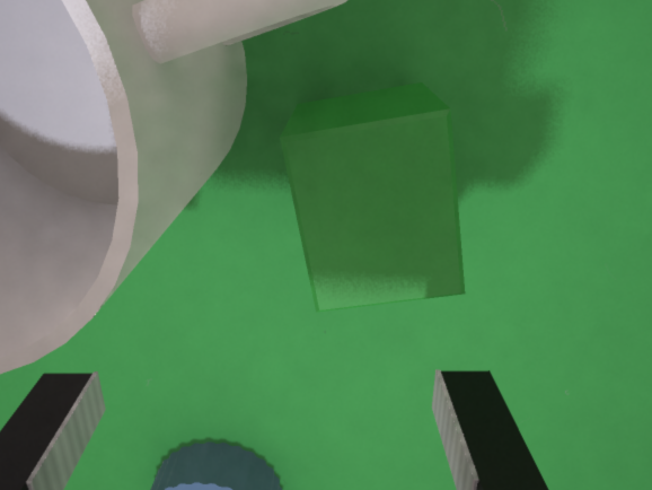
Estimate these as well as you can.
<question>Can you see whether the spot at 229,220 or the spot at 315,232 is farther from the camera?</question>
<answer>The spot at 229,220</answer>
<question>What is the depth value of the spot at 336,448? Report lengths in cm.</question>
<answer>About 21.7 cm</answer>
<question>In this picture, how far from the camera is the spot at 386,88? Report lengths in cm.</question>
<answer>About 15.2 cm</answer>
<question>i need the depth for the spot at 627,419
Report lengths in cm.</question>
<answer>About 20.4 cm</answer>
